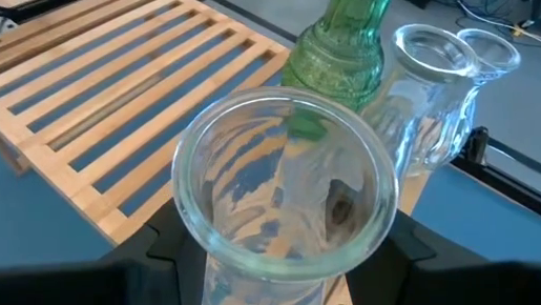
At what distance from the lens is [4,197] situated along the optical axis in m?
0.38

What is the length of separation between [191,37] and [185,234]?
325mm

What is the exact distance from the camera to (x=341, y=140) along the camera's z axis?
0.09 meters

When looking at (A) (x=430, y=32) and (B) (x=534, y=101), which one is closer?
(A) (x=430, y=32)

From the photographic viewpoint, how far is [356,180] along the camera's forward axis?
0.09 m

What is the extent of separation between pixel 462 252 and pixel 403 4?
2719mm

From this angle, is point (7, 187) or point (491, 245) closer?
point (7, 187)

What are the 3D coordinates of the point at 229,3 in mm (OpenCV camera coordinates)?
(-274, -990, 2222)

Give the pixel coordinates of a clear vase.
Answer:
[283,209]

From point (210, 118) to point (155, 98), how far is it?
0.23 m

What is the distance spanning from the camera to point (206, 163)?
3.37 inches

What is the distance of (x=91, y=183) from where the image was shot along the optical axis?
0.23 m

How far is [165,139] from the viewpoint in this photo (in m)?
0.28

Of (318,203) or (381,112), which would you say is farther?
(381,112)

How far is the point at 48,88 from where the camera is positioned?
0.28 meters

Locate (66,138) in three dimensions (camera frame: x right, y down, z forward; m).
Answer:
(-0.159, -0.011, 0.254)

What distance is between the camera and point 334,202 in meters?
0.10

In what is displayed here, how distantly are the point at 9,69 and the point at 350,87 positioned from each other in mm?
299
